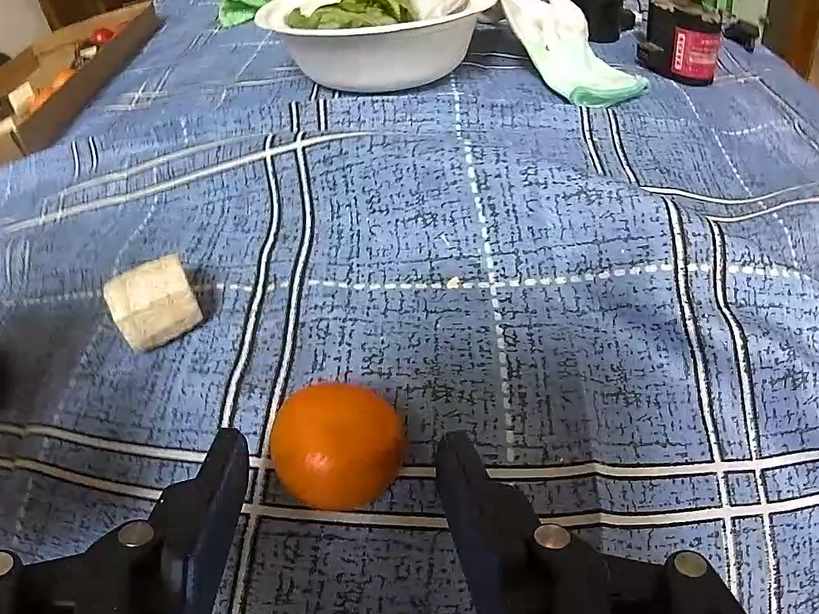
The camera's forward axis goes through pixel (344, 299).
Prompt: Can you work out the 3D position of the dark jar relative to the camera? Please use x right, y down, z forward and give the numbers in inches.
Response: (9.1, -7.2, 8.9)

